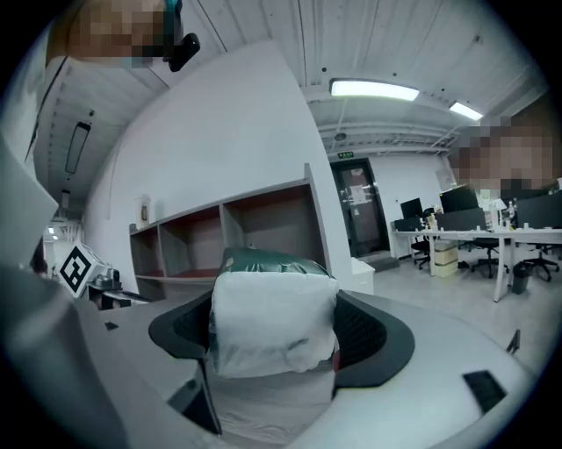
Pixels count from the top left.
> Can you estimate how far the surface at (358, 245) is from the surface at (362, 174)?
Around 1.61 meters.
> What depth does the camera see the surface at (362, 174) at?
That's 2.62 meters.
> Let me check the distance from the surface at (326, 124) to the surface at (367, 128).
Around 0.88 meters.
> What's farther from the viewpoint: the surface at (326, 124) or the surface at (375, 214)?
The surface at (375, 214) is deeper.
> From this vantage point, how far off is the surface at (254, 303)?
The depth is 0.07 meters.
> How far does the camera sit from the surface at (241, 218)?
0.47 meters.
